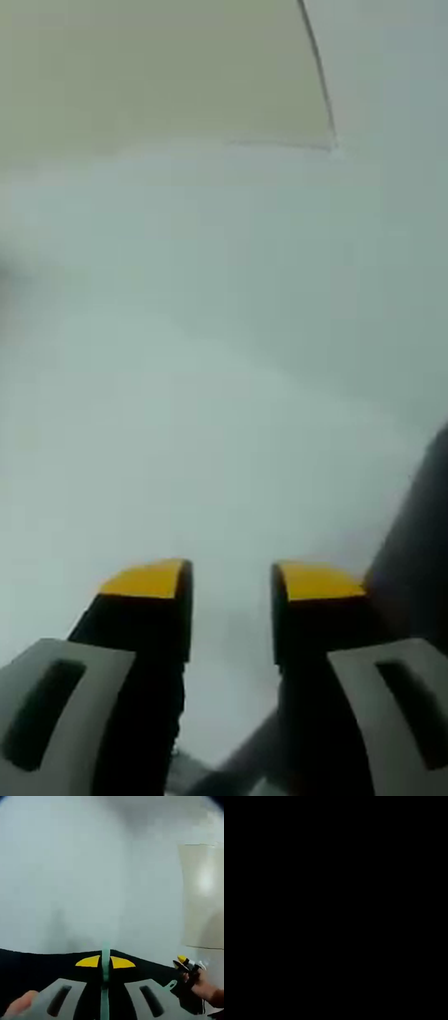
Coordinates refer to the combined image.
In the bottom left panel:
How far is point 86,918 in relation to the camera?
1.959 ft

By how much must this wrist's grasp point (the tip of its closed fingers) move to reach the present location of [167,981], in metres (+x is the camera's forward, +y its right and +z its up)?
(0.176, 0.269, -0.272)

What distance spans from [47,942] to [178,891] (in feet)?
2.81

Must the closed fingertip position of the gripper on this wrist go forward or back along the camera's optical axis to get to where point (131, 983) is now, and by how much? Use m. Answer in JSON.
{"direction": "back", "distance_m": 0.068}

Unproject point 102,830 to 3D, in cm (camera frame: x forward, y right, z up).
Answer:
(62.8, -6.6, 64.0)

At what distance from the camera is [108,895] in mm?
719

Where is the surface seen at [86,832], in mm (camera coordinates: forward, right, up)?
(534, -169, 541)

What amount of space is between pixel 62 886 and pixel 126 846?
0.77 metres

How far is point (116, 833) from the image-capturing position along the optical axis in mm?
750

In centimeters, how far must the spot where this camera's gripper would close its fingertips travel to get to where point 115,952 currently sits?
65.9

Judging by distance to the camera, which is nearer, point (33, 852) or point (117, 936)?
point (33, 852)

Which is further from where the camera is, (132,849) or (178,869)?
(132,849)

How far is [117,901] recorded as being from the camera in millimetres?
796

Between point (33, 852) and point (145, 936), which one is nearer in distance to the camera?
point (33, 852)

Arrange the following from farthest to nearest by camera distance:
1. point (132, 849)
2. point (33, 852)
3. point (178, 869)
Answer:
point (132, 849), point (178, 869), point (33, 852)

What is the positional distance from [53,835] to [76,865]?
0.26m

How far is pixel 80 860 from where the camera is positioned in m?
0.53

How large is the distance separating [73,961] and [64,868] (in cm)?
49.5

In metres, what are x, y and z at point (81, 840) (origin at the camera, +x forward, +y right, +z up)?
(0.520, -0.191, 0.455)

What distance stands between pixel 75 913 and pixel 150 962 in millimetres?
582

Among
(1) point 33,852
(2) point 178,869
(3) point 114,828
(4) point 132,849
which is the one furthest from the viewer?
(4) point 132,849

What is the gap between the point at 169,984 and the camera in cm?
23.0

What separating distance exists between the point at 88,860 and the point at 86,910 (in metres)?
0.33

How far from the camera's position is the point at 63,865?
0.46 meters

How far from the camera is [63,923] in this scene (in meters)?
0.48

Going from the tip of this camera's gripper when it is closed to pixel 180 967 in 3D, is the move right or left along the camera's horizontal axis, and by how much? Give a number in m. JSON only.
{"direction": "right", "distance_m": 0.312}

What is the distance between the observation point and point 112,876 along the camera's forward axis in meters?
0.74
